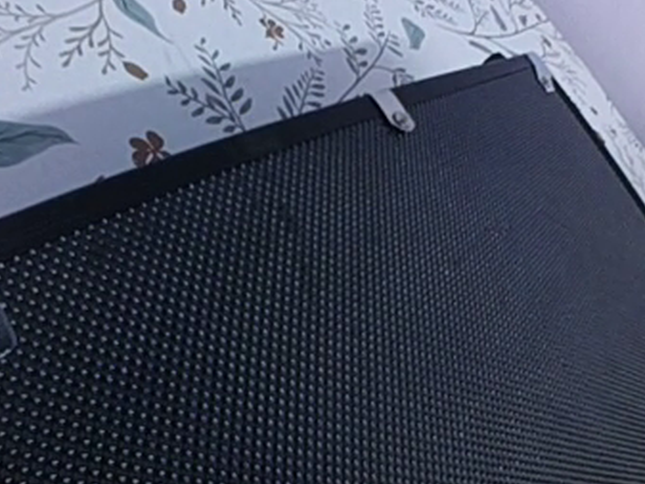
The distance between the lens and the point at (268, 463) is 4.1 in.
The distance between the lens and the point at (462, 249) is 6.8 in.
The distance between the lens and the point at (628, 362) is 7.9 in.
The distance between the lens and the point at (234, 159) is 5.4 in.
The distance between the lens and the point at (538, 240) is 7.9 in.
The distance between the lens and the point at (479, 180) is 7.7 in.
